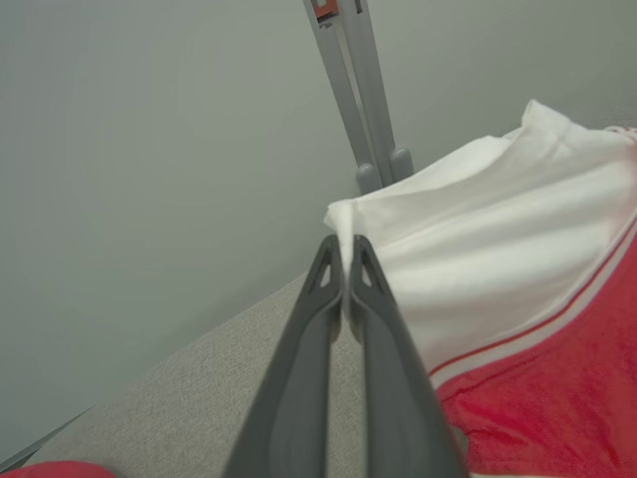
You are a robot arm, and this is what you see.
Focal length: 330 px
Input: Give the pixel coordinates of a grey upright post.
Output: (370, 94)
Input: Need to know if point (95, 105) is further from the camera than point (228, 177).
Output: No.
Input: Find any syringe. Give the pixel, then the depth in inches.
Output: I can't spot any syringe.
